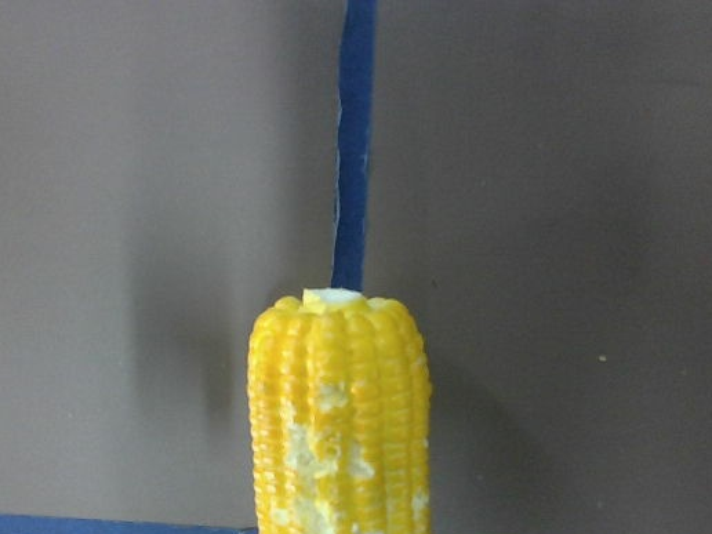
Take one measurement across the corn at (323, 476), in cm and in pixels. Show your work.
Real size ≈ 4.8 cm
Opposite edges: (254, 476), (428, 476)
Size in the image = 428 − 254 = 174 px
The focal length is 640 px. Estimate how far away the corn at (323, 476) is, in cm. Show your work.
Distance = focal length × real size / size in the image = 640 × 4.8 / 174 = 17.7 cm
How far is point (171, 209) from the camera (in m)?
0.202
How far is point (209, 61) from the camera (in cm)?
19.3
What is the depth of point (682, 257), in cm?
19.7
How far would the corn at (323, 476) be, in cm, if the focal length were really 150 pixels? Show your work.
Distance = focal length × real size / size in the image = 150 × 4.8 / 174 = 4.1 cm
